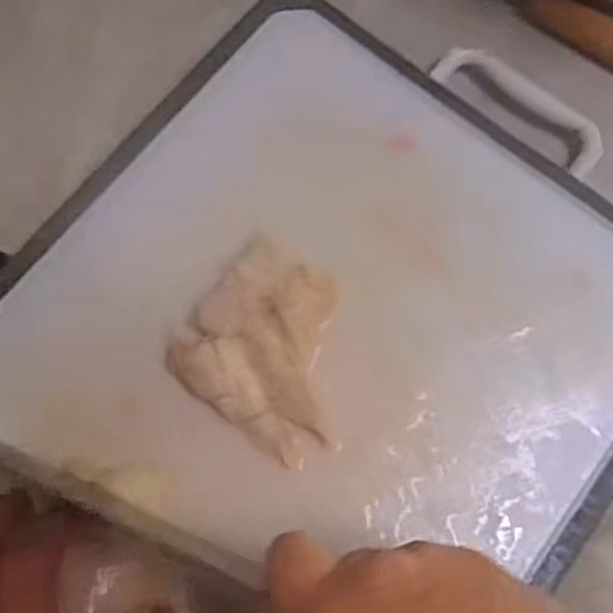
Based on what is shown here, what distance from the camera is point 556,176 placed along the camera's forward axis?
44.5 cm

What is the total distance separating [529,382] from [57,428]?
22.9 centimetres

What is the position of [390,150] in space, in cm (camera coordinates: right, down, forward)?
(4.4, -8.2, 43.9)

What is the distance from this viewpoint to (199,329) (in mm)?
411

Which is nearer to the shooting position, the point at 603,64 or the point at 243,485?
the point at 243,485

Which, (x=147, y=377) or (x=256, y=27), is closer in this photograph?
(x=147, y=377)

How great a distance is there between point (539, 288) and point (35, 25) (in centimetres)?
32.5

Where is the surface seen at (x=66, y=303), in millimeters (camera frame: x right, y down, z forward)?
(-118, -2, 418)

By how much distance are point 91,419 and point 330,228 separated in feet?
0.49

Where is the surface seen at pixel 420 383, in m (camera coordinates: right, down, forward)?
(0.057, 0.038, 0.424)

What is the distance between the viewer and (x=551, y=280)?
1.431ft

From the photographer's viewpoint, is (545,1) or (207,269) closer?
(207,269)

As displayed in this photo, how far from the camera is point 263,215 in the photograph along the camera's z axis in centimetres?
42.8

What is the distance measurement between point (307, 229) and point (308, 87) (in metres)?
0.08

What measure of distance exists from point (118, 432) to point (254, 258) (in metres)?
0.10

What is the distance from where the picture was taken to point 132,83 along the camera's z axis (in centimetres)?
47.8

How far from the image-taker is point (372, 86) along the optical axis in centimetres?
44.3

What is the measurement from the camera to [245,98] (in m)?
0.44

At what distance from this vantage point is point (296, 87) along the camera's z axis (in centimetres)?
43.8

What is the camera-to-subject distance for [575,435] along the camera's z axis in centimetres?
41.5

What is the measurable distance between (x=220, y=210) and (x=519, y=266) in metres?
0.16
